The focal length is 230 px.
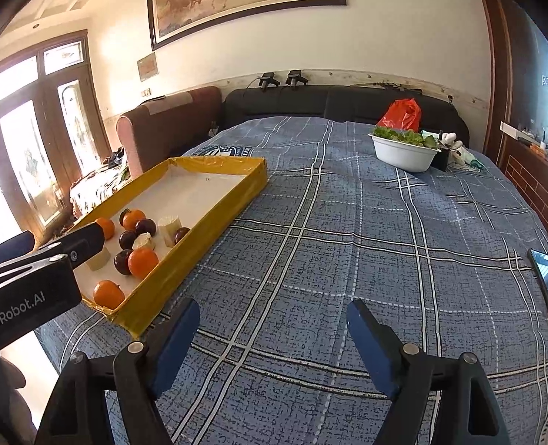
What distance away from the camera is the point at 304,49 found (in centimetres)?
137.8

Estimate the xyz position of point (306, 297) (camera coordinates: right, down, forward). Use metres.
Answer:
(0.029, 0.067, 0.193)

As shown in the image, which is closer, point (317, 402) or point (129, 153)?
point (317, 402)

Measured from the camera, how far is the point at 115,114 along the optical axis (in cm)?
230.7

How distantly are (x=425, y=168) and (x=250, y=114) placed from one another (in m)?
1.499

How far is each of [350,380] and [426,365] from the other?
9.5 centimetres

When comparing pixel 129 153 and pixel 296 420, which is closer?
pixel 296 420

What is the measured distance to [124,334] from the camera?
0.525 ft

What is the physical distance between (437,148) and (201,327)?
0.486 metres

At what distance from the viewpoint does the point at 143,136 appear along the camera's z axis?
1.182 meters

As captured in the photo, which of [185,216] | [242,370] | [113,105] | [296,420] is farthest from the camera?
[113,105]

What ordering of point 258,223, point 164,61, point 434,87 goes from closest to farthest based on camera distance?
1. point 258,223
2. point 434,87
3. point 164,61

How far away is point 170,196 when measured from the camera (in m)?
0.367

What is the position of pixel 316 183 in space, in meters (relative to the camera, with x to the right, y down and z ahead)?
(0.068, -0.064, 0.362)

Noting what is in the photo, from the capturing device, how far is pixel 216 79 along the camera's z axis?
5.712 ft

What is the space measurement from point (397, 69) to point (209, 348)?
75.14 inches

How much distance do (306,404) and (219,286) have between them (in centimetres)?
13.4

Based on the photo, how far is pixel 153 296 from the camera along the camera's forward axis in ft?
0.570

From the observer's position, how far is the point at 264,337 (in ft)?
0.534

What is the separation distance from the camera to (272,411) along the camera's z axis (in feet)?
0.363

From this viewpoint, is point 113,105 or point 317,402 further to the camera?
point 113,105

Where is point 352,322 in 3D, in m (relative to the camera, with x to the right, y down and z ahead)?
(0.038, 0.047, 0.096)

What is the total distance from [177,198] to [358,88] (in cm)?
153.6
